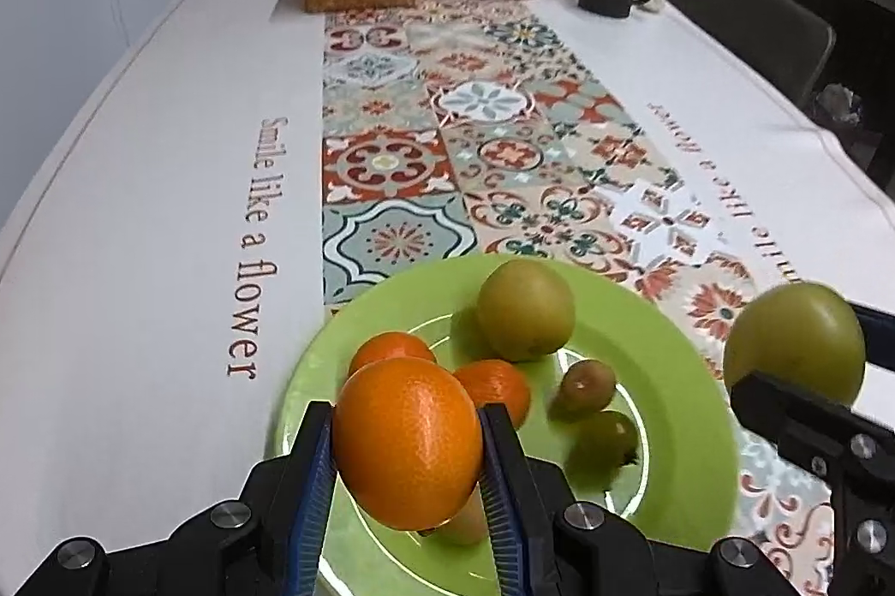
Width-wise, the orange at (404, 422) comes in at 0.031m.
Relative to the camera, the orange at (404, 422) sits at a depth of 0.101m.
